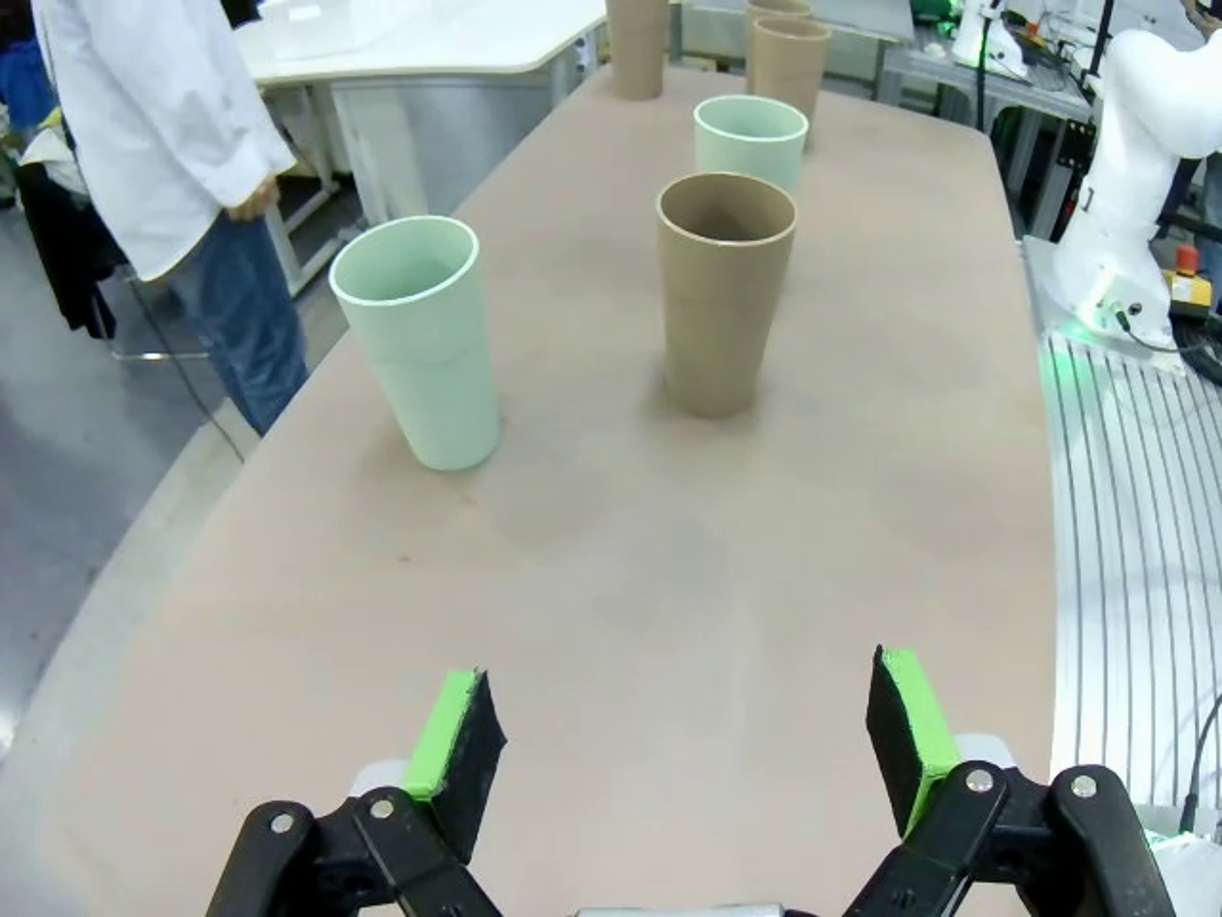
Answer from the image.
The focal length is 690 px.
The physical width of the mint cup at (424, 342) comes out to 7 centimetres.
